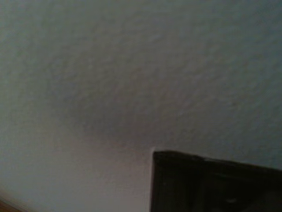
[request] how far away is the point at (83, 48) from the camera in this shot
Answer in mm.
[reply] 60 millimeters.
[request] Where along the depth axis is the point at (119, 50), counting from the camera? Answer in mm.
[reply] The point at (119, 50) sits about 58 millimeters away.
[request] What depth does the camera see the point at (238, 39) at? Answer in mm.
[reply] Its depth is about 50 millimeters.
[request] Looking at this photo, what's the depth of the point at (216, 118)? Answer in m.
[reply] Close to 0.068 meters.
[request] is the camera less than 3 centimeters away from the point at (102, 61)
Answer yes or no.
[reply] No
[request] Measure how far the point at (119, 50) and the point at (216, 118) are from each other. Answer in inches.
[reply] Straight line: 1.2 inches.
